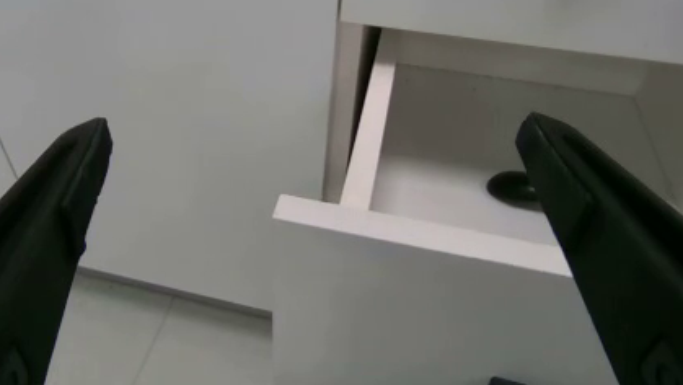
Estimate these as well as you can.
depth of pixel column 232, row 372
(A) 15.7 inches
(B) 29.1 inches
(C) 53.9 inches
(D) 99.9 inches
B
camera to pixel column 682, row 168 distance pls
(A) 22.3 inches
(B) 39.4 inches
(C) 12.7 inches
A
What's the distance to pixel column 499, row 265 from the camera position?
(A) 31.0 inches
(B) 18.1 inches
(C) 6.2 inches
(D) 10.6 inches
D
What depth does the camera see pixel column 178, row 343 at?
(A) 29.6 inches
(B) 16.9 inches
A
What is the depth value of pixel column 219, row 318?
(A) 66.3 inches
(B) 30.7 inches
B
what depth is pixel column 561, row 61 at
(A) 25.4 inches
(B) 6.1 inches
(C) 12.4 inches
A
